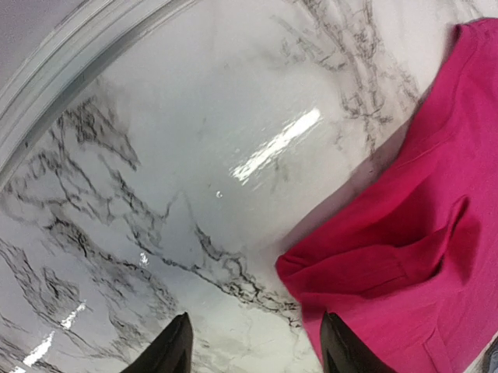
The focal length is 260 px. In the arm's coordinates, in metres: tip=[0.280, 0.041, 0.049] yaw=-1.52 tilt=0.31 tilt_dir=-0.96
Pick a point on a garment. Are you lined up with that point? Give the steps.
Garment: pixel (403, 263)
Where the gripper would land: (234, 271)
Offset right in the picture ≈ 0.066 m
Offset up in the picture ≈ 0.018 m
Picture right, in the arm's axes = (cos(yaw), sin(yaw)) = (cos(-1.52), sin(-1.52)) = (0.051, -0.999)
Picture up, in the arm's axes = (-sin(yaw), cos(yaw)) = (0.999, 0.051)
Move = offset right · picture right + offset up · picture up = 0.066 · (0.051, -0.999) + 0.018 · (0.999, 0.051) = (0.021, -0.065) m
New position = tip + move = (0.280, 0.041) + (0.021, -0.065) = (0.301, -0.024) m
Distance to move = √(0.021² + (-0.065)²) = 0.068 m
Lined up (within 0.02 m)? 0.068 ≥ 0.02, so no
